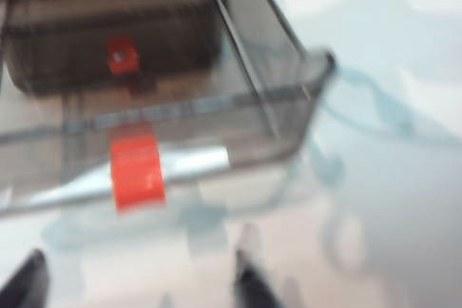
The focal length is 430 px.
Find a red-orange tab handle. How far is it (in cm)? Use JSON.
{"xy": [137, 170], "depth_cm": 12.7}
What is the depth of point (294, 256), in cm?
19.1
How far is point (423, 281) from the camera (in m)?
0.182
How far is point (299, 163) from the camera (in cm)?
22.6
